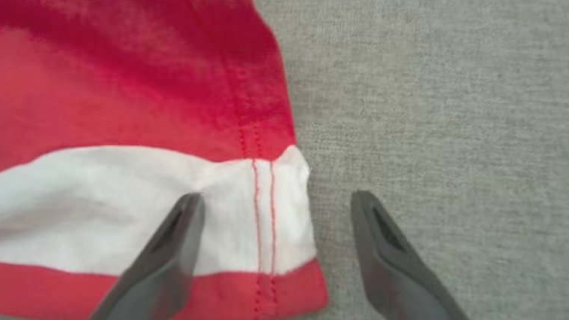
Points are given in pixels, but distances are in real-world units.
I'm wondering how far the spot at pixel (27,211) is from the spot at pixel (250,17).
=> 83 millimetres
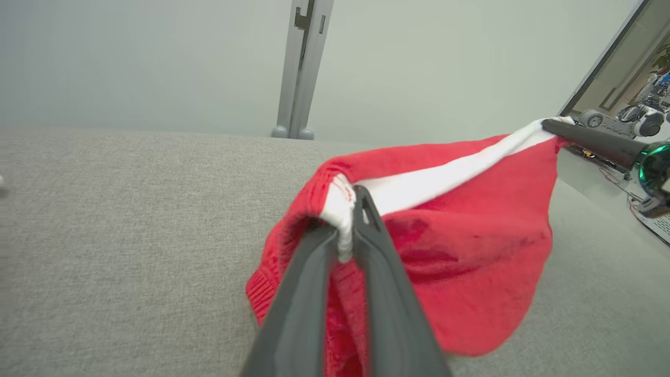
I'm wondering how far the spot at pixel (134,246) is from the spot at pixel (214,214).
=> 57 millimetres
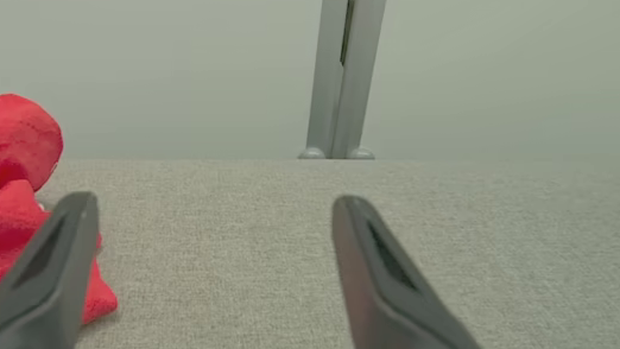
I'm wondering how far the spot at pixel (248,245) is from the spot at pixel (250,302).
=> 55 millimetres
